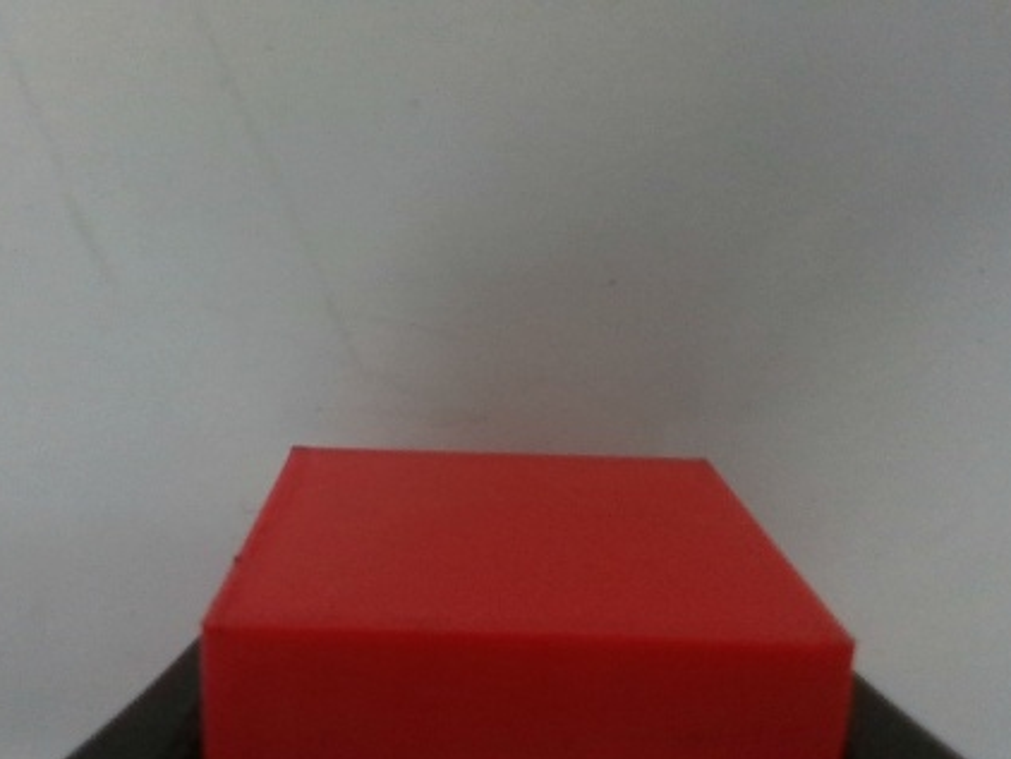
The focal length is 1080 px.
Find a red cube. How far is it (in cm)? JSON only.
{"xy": [525, 654], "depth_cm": 9.0}
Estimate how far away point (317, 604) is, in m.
0.093
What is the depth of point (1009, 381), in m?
0.151
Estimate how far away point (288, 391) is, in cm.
15.0
